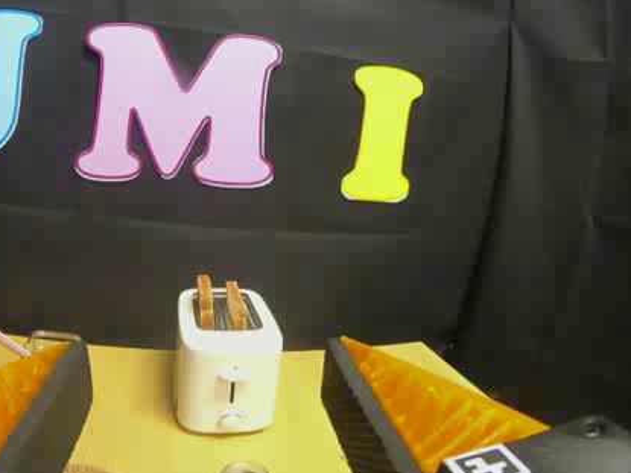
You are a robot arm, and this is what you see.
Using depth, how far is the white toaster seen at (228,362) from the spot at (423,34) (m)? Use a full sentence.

Between the white toaster seen at (228,362) and the spot at (423,34), the distance is 0.798 m.

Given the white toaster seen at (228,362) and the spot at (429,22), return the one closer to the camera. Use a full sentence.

Between the spot at (429,22) and the white toaster seen at (228,362), the nearer to the camera turns out to be the white toaster seen at (228,362).

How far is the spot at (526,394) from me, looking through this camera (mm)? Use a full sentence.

The distance between the lens and the spot at (526,394) is 1052 mm.

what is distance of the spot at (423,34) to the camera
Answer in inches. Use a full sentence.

The spot at (423,34) appears at a camera distance of 36.4 in.

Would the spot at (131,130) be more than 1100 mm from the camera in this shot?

No

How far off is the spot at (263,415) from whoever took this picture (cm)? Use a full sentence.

In camera coordinates, the spot at (263,415) has a depth of 59.5 cm.

